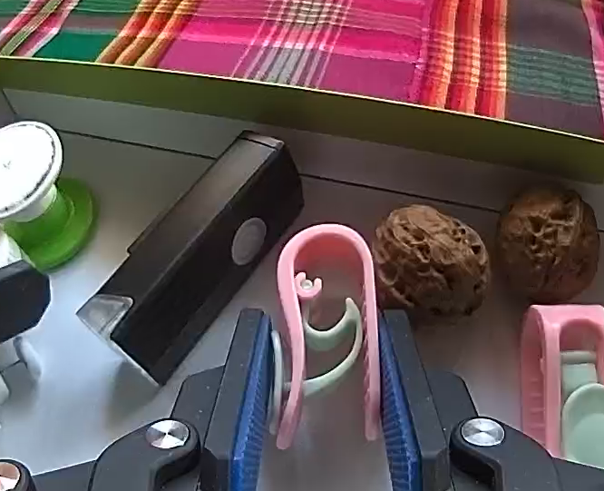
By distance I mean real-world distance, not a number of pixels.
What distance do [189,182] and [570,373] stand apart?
0.120m

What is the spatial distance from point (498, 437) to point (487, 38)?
164 millimetres

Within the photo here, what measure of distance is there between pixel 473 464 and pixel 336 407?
0.057 m

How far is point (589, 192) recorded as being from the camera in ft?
0.431

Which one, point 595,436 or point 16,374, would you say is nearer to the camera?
point 595,436

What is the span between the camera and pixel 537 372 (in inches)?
4.53

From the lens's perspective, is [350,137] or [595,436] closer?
[595,436]

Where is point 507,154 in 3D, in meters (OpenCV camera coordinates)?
(0.051, -0.022, 0.132)

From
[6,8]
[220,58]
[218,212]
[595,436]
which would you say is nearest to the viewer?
[595,436]

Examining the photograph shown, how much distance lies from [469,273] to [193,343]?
6.9 cm

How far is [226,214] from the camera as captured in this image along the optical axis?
0.424 feet

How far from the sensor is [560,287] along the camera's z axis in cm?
12.2

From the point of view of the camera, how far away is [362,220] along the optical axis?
0.155 meters

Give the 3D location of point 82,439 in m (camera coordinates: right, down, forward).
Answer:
(-0.056, 0.051, 0.130)

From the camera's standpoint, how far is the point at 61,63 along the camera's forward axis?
0.157 meters

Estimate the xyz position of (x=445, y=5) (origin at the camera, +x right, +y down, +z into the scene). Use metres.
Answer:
(0.059, -0.097, 0.208)

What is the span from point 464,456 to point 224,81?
0.360 ft

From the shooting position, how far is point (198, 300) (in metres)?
0.133

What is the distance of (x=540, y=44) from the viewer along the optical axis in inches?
7.54

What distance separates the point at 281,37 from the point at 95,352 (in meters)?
0.135

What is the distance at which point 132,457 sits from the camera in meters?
0.076

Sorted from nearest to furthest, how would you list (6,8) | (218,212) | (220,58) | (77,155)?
1. (218,212)
2. (77,155)
3. (220,58)
4. (6,8)

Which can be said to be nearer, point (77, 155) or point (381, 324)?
point (381, 324)
